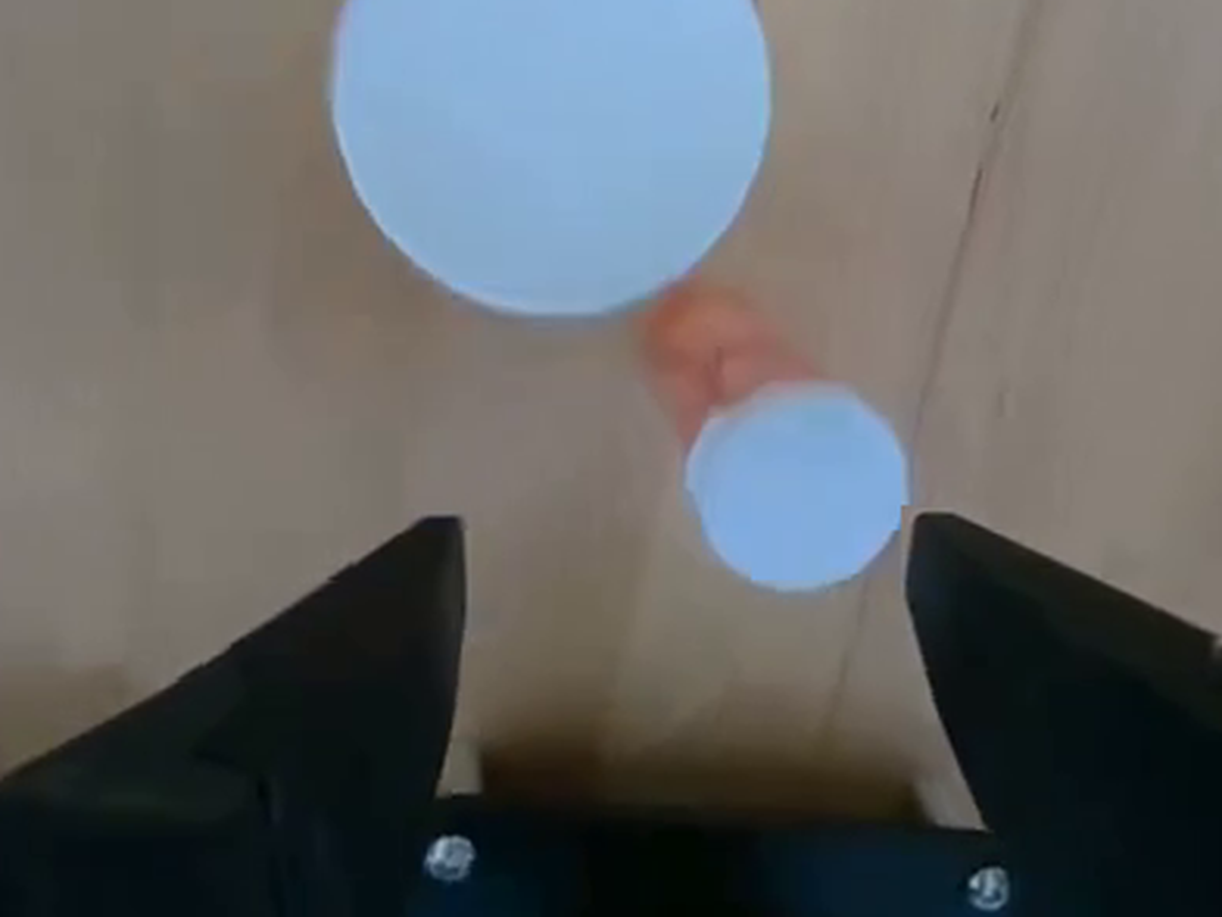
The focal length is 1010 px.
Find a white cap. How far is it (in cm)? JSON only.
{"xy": [799, 460], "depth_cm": 12.0}
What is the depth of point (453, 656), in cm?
9.7
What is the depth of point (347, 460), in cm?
18.1
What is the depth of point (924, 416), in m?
0.189
